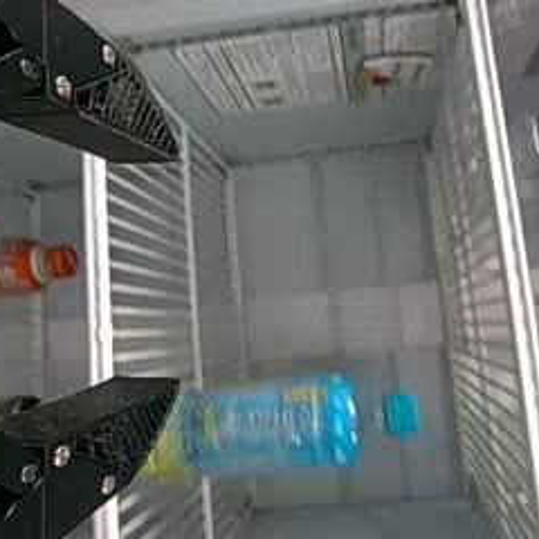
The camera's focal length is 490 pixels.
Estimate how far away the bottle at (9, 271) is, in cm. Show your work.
Real size ~ 5.9 cm
Opposite edges: (7, 241), (12, 295)
Apparent size = sqrt((12 - 7)**2 + (295 - 241)**2) = 54 px
Distance from the camera = focal length * real size / apparent size = 490 * 5.9 / 54 = 53.5 cm
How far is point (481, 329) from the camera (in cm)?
45.1
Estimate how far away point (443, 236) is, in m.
0.62
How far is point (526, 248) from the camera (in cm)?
65.2
